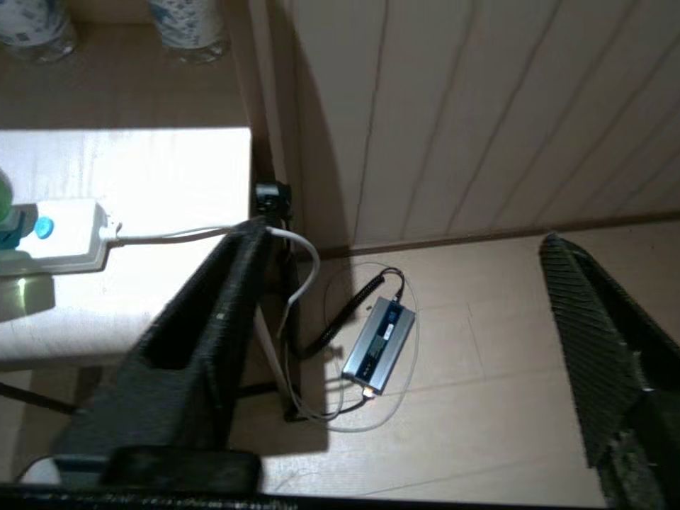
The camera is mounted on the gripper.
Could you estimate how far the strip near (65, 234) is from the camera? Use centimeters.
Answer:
37.8 centimeters
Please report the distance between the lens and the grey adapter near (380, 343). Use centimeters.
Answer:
107.0 centimeters
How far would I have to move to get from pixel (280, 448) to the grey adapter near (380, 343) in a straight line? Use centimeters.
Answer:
32.0 centimeters
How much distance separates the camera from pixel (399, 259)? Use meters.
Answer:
1.251 meters
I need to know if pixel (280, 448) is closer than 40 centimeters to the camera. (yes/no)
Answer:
no
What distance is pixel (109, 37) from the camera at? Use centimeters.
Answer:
51.6 centimeters
